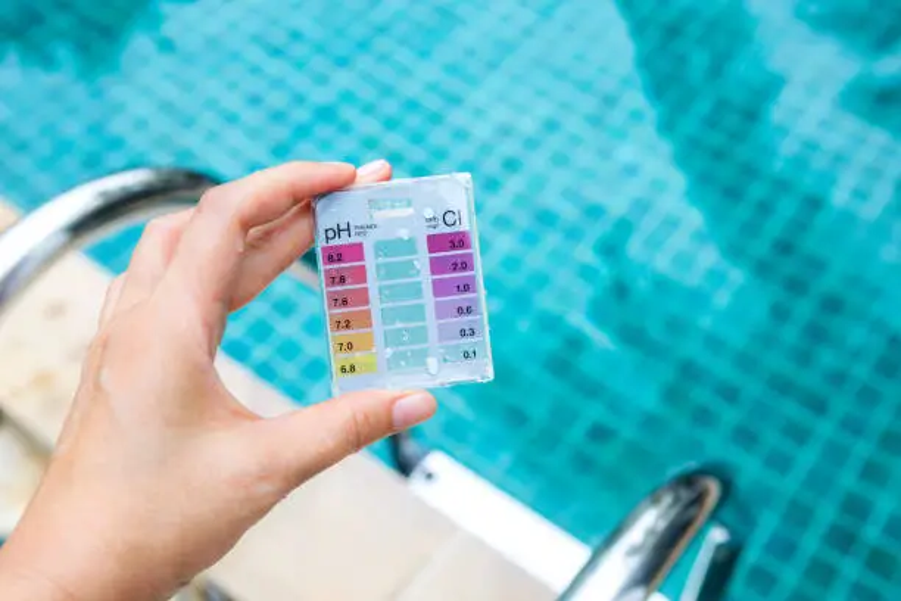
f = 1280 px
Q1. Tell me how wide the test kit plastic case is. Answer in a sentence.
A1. In reality, the test kit plastic case is 0.050 meters wide.

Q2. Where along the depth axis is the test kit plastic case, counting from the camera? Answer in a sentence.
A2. Seen from the camera, the test kit plastic case lies at a depth of 0.404 meters.

